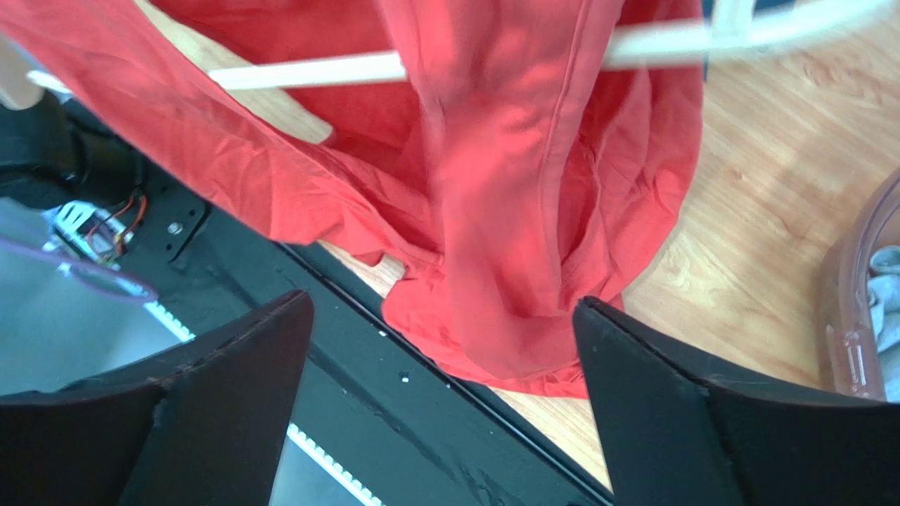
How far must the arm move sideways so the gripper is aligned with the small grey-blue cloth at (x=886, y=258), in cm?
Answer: Right 30.1 centimetres
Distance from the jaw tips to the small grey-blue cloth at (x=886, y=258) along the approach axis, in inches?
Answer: About 4.3 inches
